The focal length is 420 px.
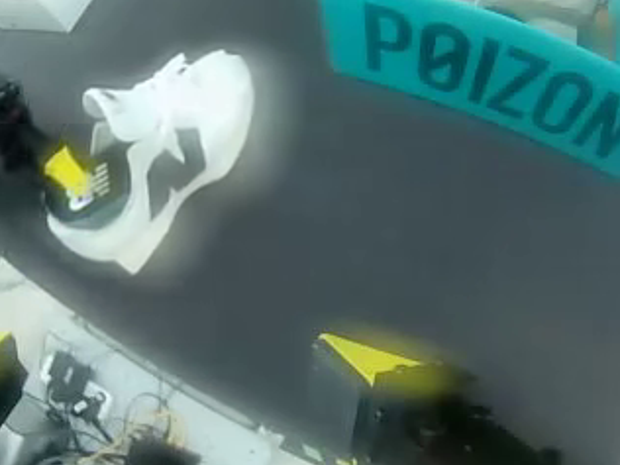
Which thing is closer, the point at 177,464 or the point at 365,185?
the point at 365,185

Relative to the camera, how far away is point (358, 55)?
43.0 centimetres

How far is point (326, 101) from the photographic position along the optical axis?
469mm

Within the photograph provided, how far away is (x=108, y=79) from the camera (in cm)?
52.1

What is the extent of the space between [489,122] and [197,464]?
1.041 meters

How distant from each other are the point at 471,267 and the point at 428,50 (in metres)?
0.215

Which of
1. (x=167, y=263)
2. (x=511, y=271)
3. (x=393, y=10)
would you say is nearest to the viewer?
(x=393, y=10)

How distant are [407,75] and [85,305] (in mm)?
459

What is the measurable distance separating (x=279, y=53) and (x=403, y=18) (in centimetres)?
19.9

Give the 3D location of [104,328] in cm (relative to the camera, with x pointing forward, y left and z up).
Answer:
(43.0, 23.1, -11.8)

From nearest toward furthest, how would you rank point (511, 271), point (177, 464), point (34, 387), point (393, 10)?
point (393, 10)
point (511, 271)
point (177, 464)
point (34, 387)

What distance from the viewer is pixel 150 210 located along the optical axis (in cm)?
40.3

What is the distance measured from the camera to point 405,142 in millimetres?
446

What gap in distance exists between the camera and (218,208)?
45.2 centimetres

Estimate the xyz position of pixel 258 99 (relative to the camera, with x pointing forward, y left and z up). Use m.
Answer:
(0.481, 0.059, 0.160)

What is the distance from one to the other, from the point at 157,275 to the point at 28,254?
8.24 inches

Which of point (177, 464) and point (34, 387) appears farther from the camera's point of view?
point (34, 387)

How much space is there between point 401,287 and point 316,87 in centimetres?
24.8

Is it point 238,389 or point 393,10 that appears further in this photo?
point 238,389

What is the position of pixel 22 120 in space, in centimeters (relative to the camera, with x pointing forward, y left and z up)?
(29.7, 25.4, 10.0)

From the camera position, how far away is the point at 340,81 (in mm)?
474

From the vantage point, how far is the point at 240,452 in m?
0.989

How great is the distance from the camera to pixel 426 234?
41.9 centimetres
